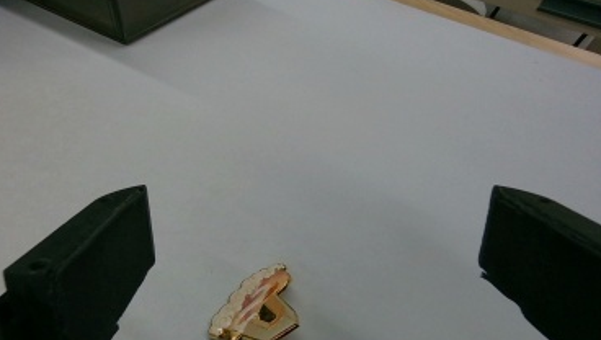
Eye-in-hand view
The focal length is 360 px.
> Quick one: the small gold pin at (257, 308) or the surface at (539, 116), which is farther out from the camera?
surface at (539, 116)
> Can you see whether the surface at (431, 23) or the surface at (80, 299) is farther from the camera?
surface at (431, 23)
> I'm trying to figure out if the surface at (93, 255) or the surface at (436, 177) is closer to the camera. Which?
surface at (93, 255)
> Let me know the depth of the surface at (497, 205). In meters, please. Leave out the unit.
0.086
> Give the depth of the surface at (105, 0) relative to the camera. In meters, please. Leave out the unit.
0.223
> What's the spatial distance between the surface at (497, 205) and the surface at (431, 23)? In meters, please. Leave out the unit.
0.302
